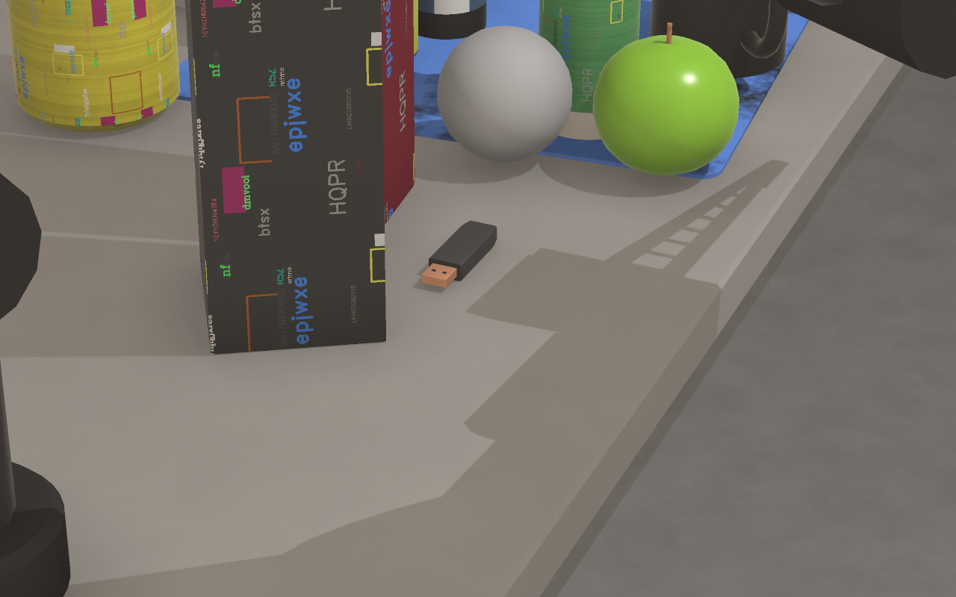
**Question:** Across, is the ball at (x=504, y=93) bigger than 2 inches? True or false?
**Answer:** true

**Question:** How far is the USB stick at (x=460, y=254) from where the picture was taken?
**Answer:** 41.6 inches

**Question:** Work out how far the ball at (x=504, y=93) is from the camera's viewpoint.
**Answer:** 43.9 inches

